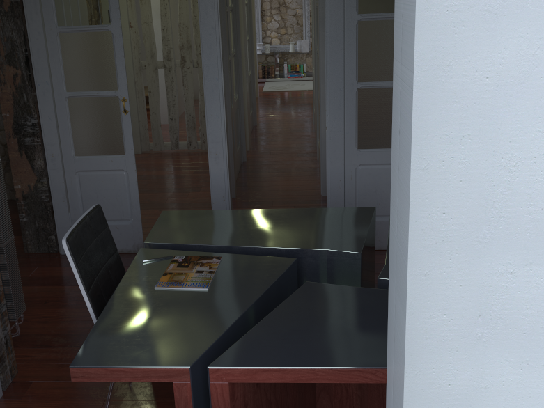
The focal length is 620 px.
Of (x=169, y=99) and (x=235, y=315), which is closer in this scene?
(x=235, y=315)

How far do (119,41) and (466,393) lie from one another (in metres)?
3.30

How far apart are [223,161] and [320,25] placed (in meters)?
1.60

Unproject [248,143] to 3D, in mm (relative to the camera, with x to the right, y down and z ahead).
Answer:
(-273, -694, 7066)

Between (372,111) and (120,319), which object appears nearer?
(120,319)

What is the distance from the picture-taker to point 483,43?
111 cm

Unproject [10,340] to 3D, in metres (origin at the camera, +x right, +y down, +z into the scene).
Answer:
(-1.29, 0.67, 3.04)

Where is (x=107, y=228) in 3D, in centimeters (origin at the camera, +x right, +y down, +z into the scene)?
(-74, 11, 275)

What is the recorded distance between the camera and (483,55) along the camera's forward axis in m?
1.12

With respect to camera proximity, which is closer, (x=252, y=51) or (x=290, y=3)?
(x=252, y=51)

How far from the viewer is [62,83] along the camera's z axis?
407 cm

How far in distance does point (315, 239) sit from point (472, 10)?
191cm

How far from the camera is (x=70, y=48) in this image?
3999mm

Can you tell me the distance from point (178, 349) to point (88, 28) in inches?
103

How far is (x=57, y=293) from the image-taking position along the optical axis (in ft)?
12.9

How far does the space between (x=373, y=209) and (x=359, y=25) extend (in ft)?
4.28

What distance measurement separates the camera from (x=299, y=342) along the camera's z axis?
211 centimetres

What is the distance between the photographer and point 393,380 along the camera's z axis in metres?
1.25

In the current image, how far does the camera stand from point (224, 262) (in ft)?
8.94

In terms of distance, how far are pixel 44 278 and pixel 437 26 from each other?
3.62 meters

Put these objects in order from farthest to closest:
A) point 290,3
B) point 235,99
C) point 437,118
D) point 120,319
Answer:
point 290,3 → point 235,99 → point 120,319 → point 437,118

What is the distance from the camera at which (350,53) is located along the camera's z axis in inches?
155

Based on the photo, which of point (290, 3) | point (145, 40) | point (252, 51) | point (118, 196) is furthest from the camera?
point (290, 3)
